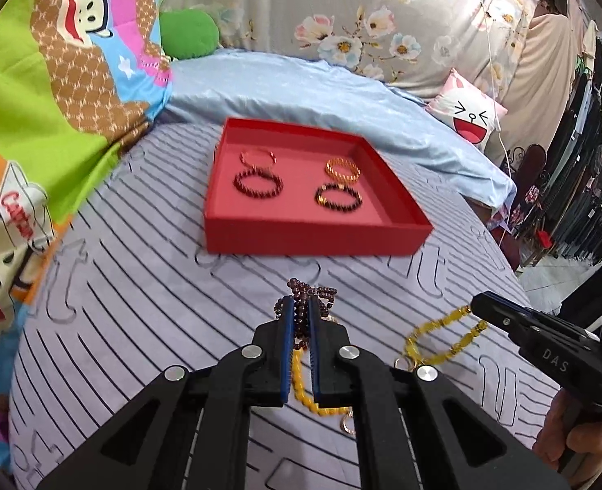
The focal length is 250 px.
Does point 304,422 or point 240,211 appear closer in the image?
point 304,422

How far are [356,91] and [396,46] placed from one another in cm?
49.3

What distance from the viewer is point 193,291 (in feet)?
0.653

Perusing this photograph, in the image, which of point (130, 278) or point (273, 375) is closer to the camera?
point (273, 375)

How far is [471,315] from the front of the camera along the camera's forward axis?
249 mm

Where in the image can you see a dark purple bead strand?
[300, 324]

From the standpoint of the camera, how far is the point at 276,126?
1.215 feet

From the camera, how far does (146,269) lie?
0.198 metres

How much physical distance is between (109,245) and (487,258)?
0.515 metres

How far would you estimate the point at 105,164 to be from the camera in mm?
285

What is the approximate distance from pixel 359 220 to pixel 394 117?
22.26 inches

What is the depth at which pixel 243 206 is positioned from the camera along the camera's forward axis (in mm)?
283

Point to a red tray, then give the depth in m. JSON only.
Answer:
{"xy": [313, 238], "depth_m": 0.231}

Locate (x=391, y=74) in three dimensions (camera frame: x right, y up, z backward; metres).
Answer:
(0.492, 0.912, -1.069)

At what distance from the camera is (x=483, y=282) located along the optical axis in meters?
0.293

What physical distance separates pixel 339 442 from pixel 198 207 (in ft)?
0.873

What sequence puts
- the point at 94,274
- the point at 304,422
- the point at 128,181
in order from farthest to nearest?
the point at 128,181, the point at 94,274, the point at 304,422

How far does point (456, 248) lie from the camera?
330mm

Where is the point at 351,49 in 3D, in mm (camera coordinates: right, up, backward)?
(257, 979, -969)
